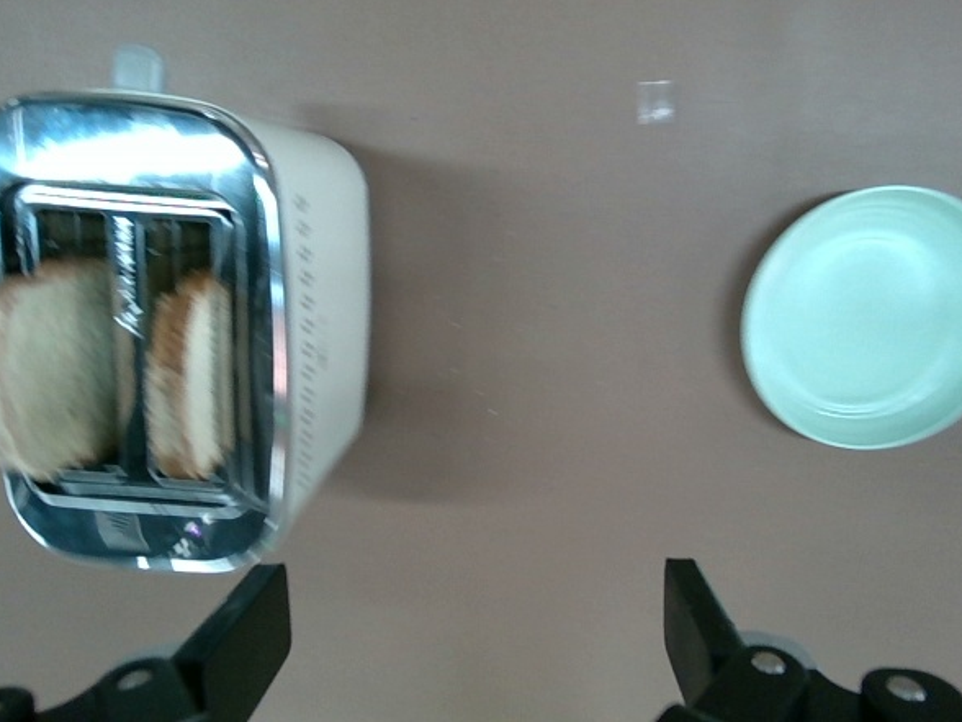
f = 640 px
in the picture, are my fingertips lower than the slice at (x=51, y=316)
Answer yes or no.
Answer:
Yes
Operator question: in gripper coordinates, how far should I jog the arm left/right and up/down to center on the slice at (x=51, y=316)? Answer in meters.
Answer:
0.212 meters left, 0.060 meters up
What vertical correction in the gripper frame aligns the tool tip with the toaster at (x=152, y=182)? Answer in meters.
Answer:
0.122 meters up
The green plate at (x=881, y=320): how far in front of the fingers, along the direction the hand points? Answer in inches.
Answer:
About 12.8 inches
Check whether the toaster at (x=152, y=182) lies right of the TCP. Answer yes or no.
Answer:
No
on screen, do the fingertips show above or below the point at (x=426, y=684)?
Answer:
Above
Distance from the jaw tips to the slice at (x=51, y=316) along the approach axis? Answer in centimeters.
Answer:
About 13.8 centimeters
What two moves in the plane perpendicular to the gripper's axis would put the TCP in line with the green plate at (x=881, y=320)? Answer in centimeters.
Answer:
28.6 centimeters right, 4.6 centimeters up
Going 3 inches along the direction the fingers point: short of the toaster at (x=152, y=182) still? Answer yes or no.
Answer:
Yes
